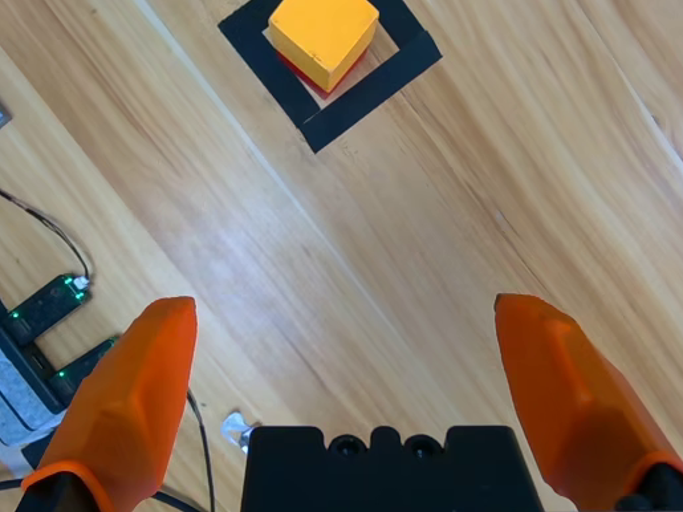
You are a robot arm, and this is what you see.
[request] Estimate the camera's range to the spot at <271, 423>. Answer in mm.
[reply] ~355 millimeters
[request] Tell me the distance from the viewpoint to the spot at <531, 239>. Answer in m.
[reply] ~0.35 meters
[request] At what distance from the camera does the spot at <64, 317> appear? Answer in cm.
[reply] ~34 centimeters
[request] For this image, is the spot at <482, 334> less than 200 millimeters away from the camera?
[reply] no
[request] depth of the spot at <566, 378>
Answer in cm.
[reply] ~11 centimeters
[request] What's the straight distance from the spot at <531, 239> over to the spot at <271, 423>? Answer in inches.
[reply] ~9 inches
